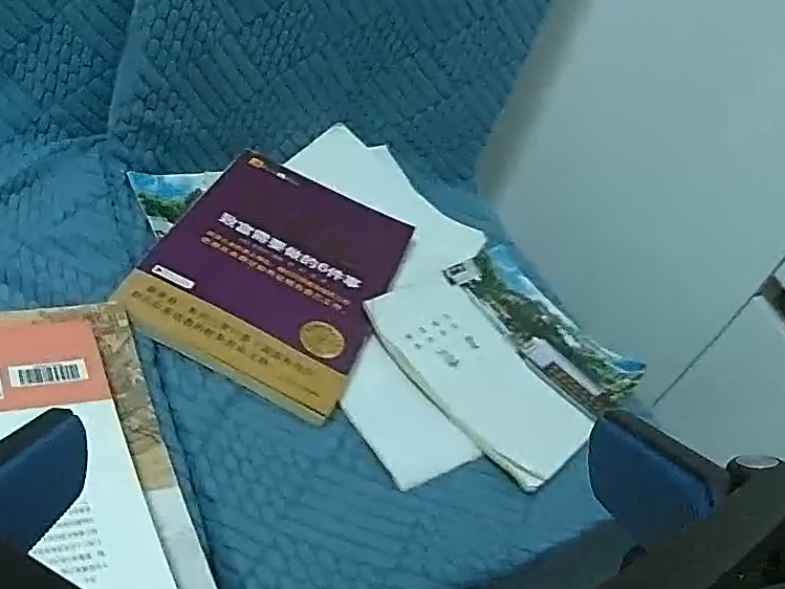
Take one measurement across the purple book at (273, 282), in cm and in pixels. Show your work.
Physical size ≈ 15.6 cm
Opposite edges: (168, 232), (370, 328)
Size in the image = √((370 − 168)² + (328 − 232)²) = 224 px
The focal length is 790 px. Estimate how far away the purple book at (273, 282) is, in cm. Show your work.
Distance from the camera = focal length × physical size / size in the image = 790 × 15.6 / 224 = 55.0 cm
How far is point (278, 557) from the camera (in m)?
0.40
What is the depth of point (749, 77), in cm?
59.9
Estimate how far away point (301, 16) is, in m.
0.59
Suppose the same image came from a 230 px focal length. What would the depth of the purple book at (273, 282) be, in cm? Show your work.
Distance from the camera = focal length × physical size / size in the image = 230 × 15.6 / 224 = 16.0 cm
